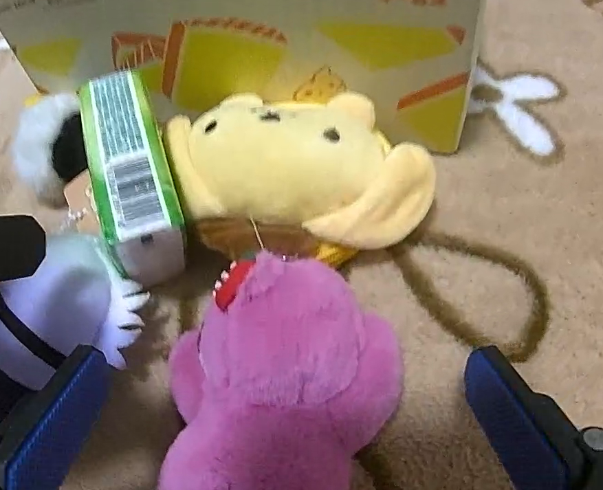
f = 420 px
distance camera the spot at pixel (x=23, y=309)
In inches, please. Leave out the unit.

4.9

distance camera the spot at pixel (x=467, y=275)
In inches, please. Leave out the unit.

6.1

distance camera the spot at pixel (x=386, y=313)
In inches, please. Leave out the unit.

6.0

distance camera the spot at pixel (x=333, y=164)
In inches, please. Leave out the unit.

5.7

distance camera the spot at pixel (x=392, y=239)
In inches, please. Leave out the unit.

5.9

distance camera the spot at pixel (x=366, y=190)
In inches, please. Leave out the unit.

5.8

